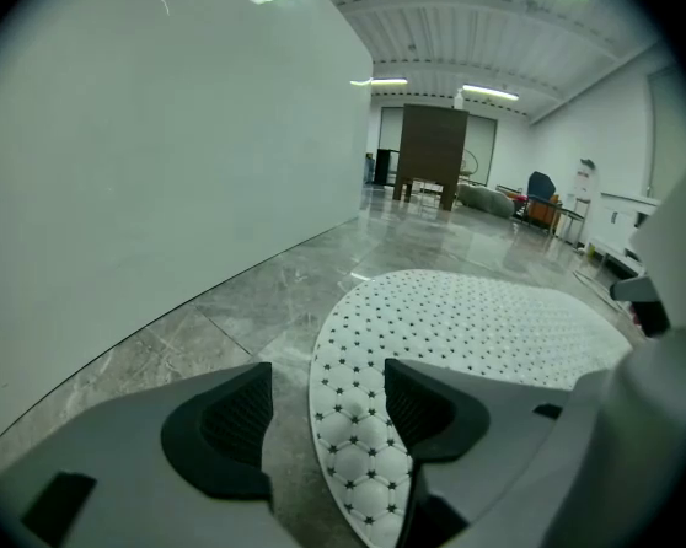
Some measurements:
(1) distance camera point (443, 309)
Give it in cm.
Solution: 21.9
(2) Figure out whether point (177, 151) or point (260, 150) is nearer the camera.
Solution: point (177, 151)
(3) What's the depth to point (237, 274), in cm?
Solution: 24.7
